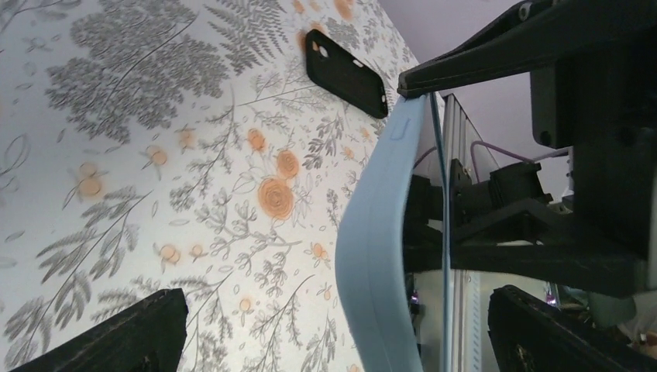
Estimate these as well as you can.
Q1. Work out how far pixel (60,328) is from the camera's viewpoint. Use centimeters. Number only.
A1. 17.1

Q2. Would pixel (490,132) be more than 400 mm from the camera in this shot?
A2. yep

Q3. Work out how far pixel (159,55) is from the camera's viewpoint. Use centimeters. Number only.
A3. 25.8

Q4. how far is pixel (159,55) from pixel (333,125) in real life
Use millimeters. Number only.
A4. 201

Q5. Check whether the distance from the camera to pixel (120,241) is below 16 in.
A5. yep

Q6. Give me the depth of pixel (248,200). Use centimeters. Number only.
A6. 28.1

